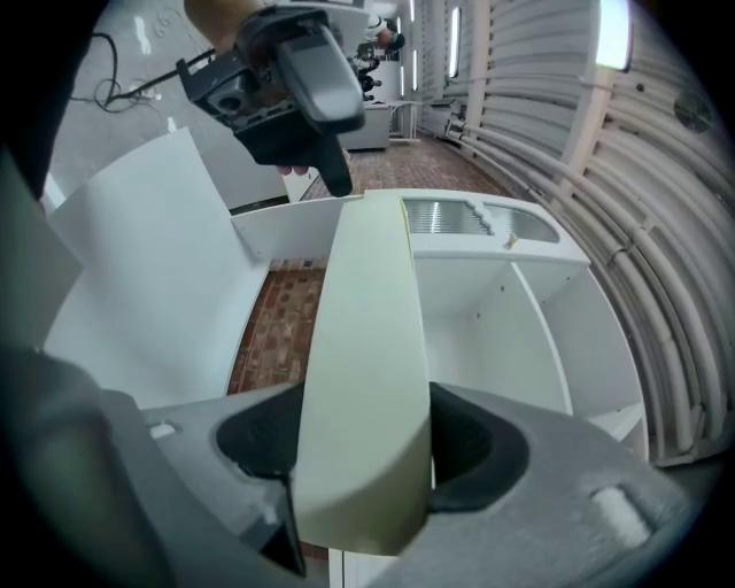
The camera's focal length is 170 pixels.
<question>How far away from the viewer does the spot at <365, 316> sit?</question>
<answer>Approx. 11.5 centimetres.</answer>
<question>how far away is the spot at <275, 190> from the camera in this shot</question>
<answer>Approx. 96.1 centimetres.</answer>
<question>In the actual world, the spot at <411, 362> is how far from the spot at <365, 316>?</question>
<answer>Approx. 4.2 centimetres.</answer>
